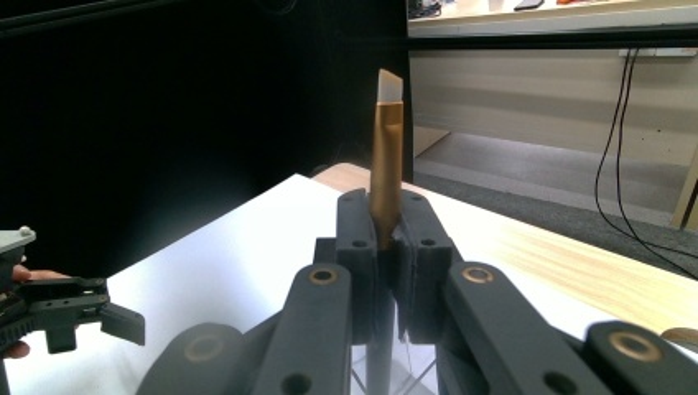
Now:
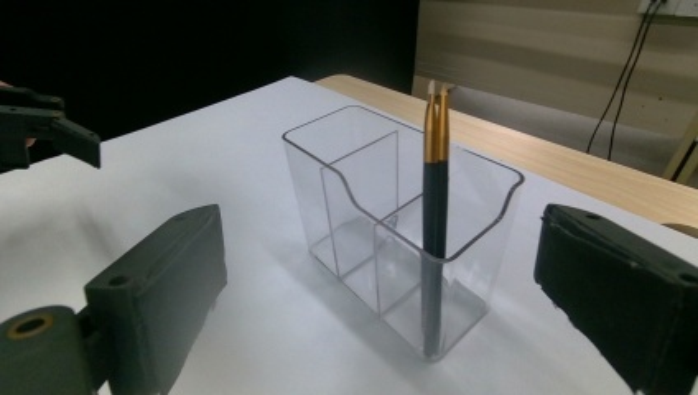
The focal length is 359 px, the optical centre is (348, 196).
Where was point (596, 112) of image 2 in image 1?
[598, 148]
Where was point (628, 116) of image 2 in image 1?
[629, 149]
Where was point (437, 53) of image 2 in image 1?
[433, 104]
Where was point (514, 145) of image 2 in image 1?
[515, 239]
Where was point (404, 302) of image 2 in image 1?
out of view
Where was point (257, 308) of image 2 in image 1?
out of view
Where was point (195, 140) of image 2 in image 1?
[212, 261]
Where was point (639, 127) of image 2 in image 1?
[643, 159]
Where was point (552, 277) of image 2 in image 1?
on the gripper
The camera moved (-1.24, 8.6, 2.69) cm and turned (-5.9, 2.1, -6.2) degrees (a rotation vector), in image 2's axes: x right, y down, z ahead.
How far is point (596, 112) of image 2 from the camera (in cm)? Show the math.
In image 1: (598, 148)
Lens distortion: small
With the camera's turn undone = (598, 148) rotated by (5.9, -2.1, 6.2) degrees = (588, 138)
Disparity in y = 138 - 112 = 26 px
Pixels from centre = 138 - 196 = -58 px
Depth = (focal length * move down - pixels from centre * move ahead) / disparity = (359 * 8.6 - (-58) * 2.69) / 26 = (3087.4 - (-156.02)) / 26 = 3243.42 / 26 = 124.7 cm
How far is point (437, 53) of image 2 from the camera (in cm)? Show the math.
In image 1: (433, 104)
Lens distortion: small
With the camera's turn undone = (433, 104) rotated by (5.9, -2.1, 6.2) degrees = (433, 74)
Disparity in y = 74 - 53 = 21 px
Pixels from centre = 74 - 196 = -122 px
Depth = (focal length * move down - pixels from centre * move ahead) / disparity = (359 * 8.6 - (-122) * 2.69) / 21 = (3087.4 - (-328.18)) / 21 = 3415.58 / 21 = 162.6 cm
